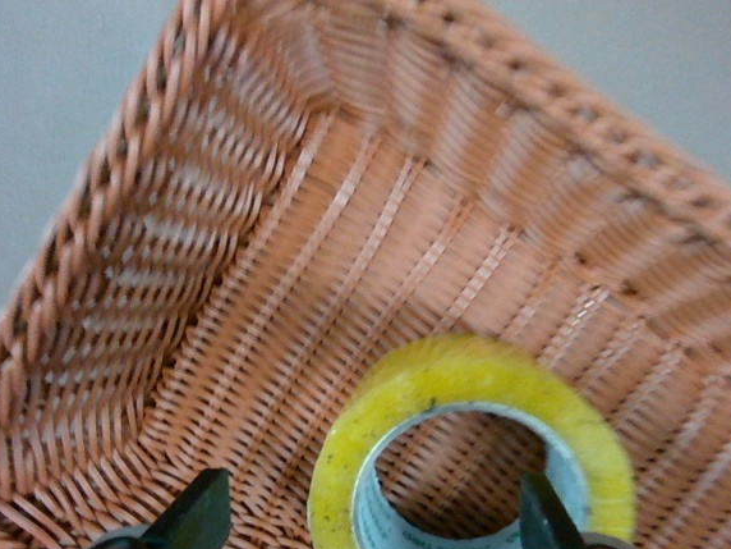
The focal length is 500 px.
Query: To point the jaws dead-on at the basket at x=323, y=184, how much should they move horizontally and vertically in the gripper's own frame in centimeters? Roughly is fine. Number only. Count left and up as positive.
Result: [2, 11]
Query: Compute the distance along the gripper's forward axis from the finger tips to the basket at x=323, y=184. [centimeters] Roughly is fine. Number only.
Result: 5
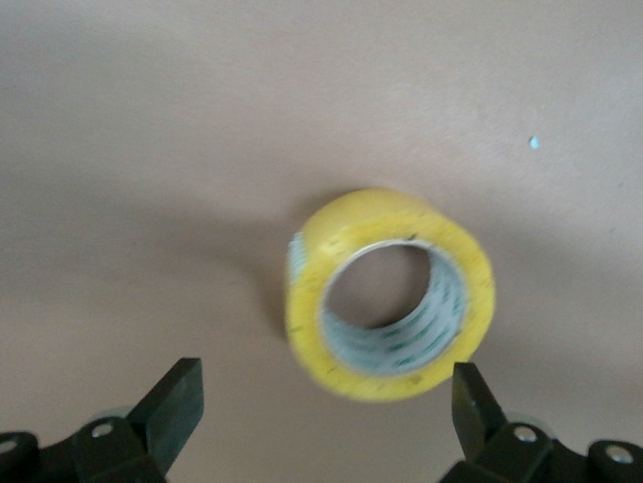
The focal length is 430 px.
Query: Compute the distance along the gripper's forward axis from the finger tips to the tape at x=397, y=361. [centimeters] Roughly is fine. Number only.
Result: 7
